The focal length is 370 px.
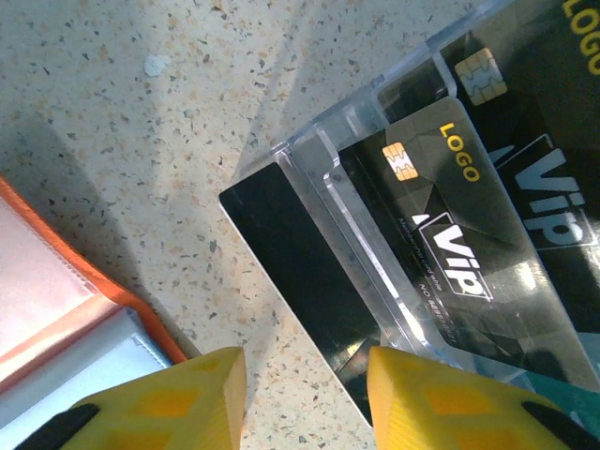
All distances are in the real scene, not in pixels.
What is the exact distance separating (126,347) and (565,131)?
0.15 metres

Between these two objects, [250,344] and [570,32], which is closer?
[570,32]

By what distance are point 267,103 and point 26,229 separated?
0.10m

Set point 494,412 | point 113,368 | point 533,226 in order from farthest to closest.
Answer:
point 113,368
point 533,226
point 494,412

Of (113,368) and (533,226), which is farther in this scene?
(113,368)

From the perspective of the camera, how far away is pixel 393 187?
0.365 ft

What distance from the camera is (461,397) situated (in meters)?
0.07

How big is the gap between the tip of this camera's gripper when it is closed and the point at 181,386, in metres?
0.03

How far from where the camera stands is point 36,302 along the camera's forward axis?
0.468ft

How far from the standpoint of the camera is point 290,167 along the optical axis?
0.15 m

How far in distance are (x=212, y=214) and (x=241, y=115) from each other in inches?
1.61

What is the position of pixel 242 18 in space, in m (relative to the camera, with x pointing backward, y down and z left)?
(-0.141, -0.081, 0.023)

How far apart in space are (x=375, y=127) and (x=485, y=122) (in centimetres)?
2.9

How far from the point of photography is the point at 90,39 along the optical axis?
135 mm

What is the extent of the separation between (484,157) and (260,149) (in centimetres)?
8.9

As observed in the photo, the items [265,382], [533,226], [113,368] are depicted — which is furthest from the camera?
[265,382]

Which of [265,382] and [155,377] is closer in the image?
[155,377]

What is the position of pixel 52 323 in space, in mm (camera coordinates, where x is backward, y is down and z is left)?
(-145, 38, 100)

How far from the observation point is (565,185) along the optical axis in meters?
0.08

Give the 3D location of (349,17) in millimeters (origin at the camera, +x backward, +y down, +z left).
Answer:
(-145, -84, -19)

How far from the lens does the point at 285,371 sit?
0.528 feet

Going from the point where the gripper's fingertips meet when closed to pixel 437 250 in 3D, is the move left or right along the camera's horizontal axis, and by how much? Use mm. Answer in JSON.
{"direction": "right", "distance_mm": 40}

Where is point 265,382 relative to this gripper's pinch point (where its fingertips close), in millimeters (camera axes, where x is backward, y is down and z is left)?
(-68, 33, 17)

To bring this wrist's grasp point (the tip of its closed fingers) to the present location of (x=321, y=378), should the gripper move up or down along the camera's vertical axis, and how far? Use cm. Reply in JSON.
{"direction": "down", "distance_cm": 3.2}

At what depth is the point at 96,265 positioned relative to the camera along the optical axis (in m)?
0.14

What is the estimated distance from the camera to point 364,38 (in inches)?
5.80
